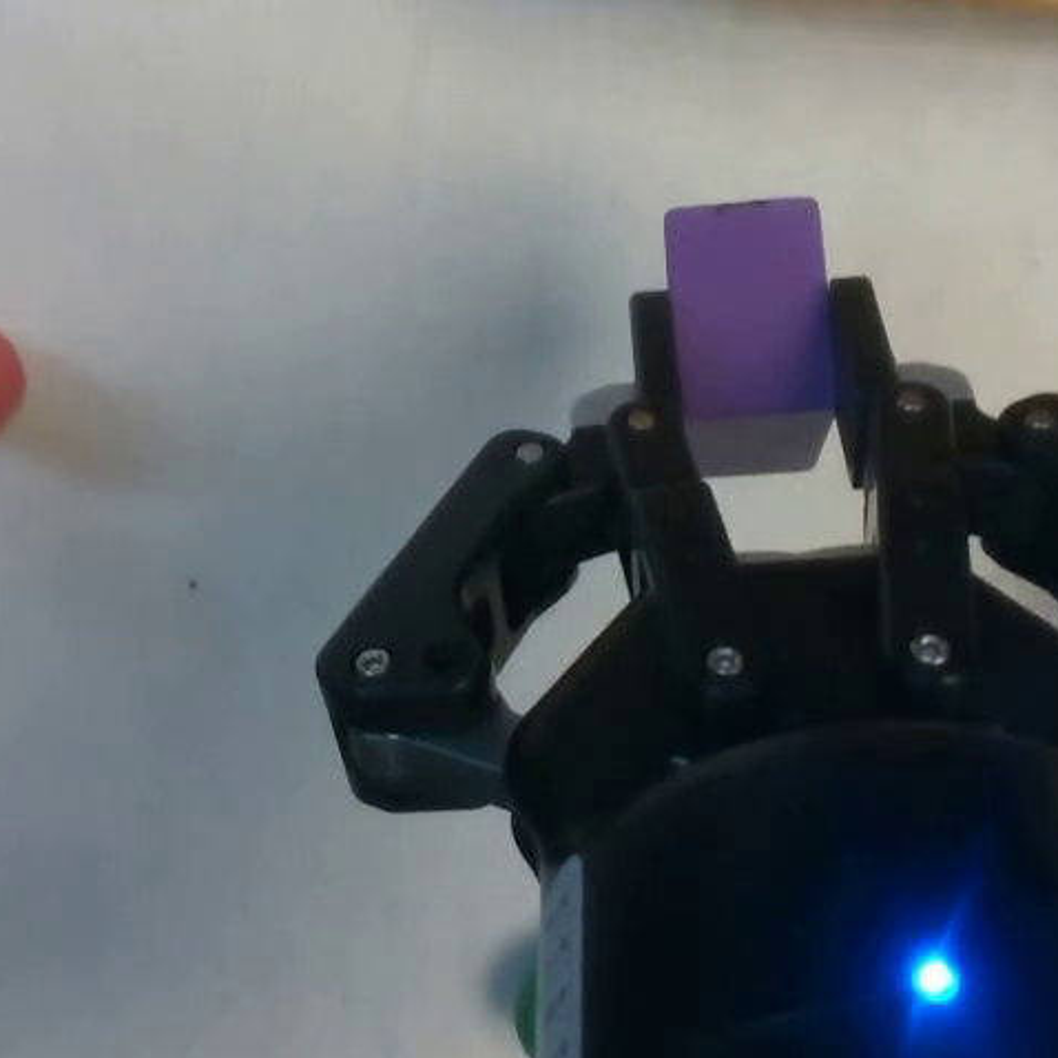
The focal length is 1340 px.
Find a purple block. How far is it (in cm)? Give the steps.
Pixel: (747, 275)
Endpoints: (674, 317), (824, 303)
Span in the image = sqrt((824 - 674)**2 + (317 - 303)**2) = 151 px
True span ~ 2.3 cm
Distance from the camera = focal length * true span / span in the image = 1340 * 2.3 / 151 = 20.4 cm
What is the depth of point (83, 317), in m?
0.341
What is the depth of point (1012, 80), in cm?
32.1
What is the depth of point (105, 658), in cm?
38.6
